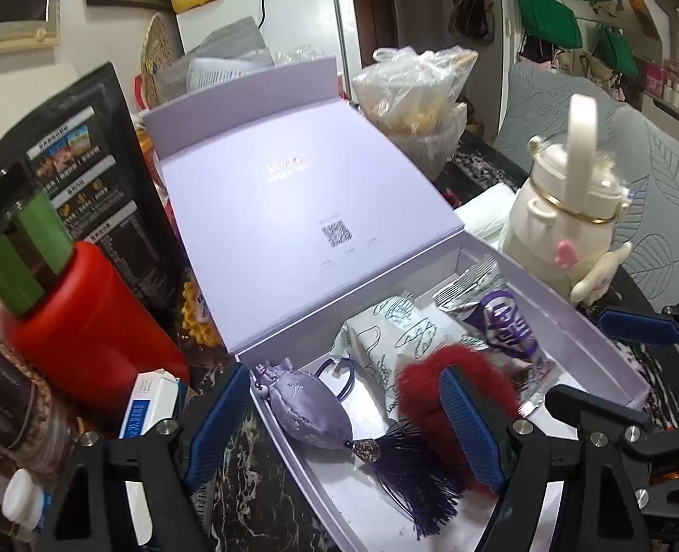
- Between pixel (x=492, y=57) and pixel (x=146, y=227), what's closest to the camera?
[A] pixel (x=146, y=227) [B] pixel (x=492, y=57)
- A
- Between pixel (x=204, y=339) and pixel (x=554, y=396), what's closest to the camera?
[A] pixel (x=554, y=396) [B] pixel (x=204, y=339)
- A
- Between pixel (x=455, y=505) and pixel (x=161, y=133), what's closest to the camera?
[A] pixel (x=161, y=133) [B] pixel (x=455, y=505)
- B
